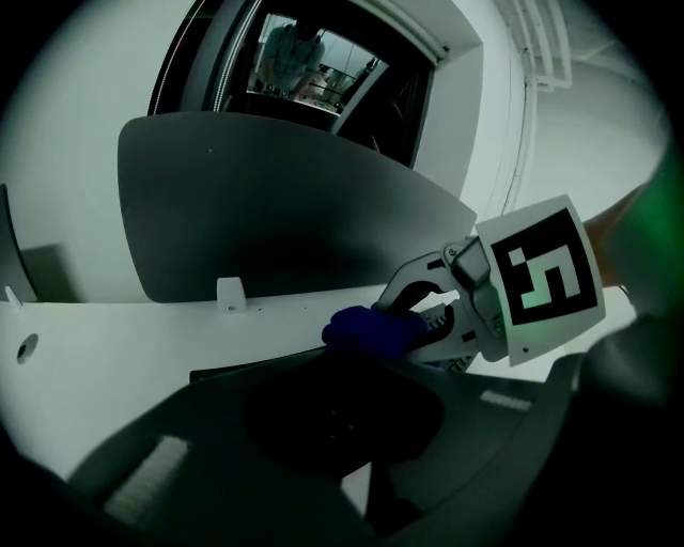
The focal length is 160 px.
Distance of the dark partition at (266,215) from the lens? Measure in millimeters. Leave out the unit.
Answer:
184
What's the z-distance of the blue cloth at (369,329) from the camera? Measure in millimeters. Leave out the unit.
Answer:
133
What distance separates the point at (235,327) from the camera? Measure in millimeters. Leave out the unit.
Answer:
200
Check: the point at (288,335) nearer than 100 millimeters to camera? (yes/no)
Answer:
No
